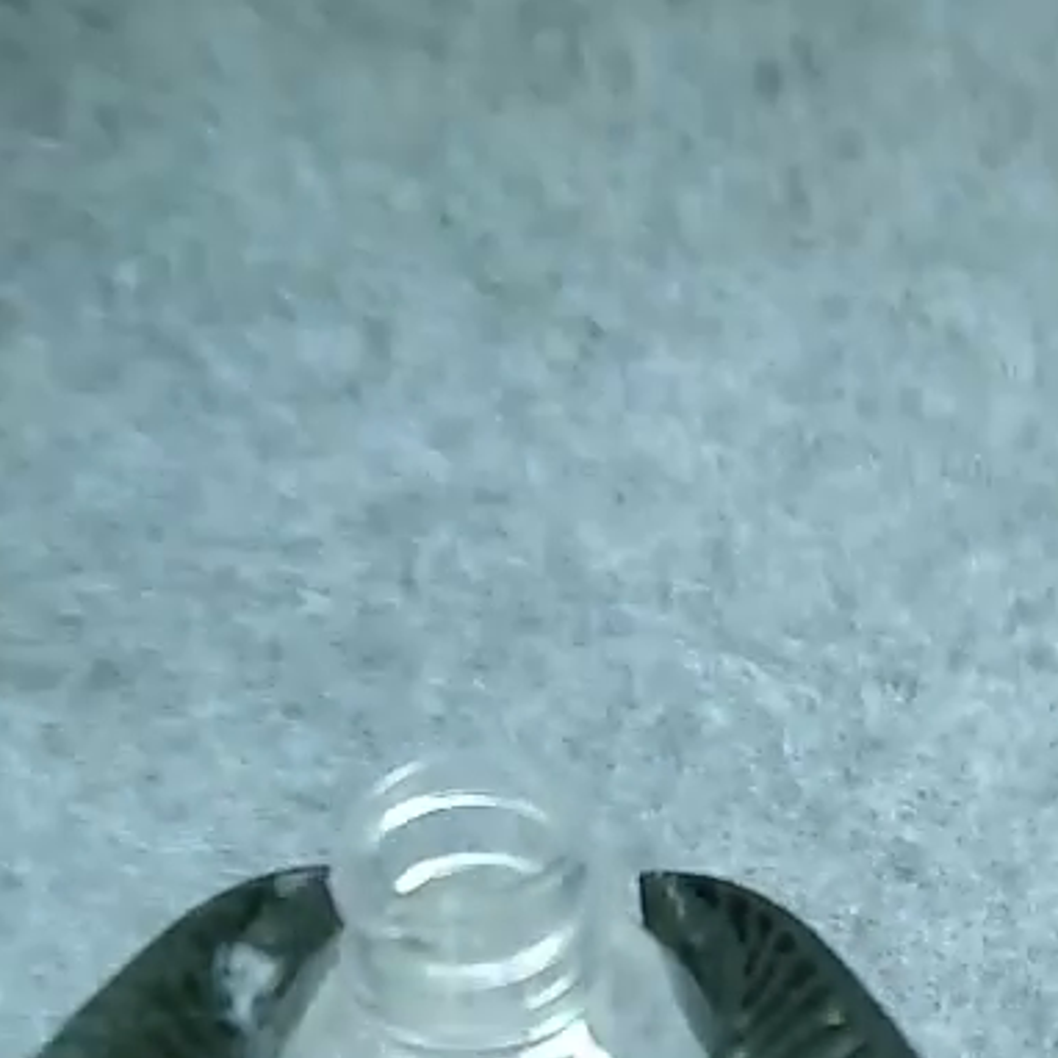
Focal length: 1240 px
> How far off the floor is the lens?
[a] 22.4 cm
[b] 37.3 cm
a
